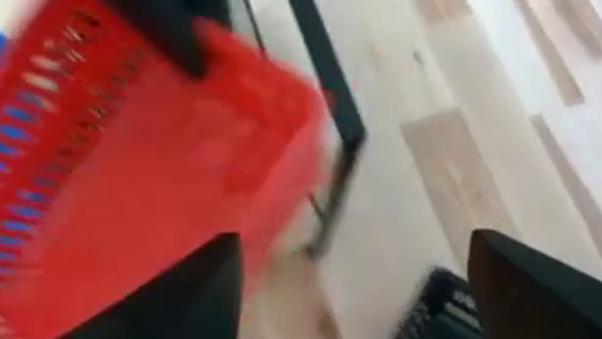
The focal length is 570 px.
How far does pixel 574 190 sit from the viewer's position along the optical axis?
1.267 ft

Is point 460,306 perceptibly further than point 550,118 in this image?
No

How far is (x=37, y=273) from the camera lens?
0.719 ft

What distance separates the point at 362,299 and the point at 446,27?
8.69 inches

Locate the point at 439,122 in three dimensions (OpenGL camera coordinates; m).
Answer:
(0.101, 0.035, -0.414)

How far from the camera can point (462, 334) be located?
35.8 centimetres

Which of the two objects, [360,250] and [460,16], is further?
[460,16]

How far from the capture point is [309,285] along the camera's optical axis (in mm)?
380

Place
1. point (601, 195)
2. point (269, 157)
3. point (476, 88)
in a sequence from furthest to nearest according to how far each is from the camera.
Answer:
point (476, 88), point (601, 195), point (269, 157)

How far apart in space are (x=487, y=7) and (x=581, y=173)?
14.9 cm

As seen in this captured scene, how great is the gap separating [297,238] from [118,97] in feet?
0.552

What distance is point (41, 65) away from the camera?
0.195 m

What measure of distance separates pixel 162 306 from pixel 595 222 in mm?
371

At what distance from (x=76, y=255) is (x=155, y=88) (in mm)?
70

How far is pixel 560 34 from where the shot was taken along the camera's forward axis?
431mm

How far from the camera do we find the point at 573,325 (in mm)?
72

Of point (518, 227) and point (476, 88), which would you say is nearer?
point (518, 227)

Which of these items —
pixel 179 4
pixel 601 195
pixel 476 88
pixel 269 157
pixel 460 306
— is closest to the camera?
pixel 179 4

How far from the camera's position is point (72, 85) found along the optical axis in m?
0.207

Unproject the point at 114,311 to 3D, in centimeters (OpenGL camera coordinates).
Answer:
(-2.4, -1.8, -7.2)

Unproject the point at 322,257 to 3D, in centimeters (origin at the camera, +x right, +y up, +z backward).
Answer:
(1.4, -5.9, -38.5)

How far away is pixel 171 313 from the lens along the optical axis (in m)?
0.071

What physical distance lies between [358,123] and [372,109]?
0.199 meters
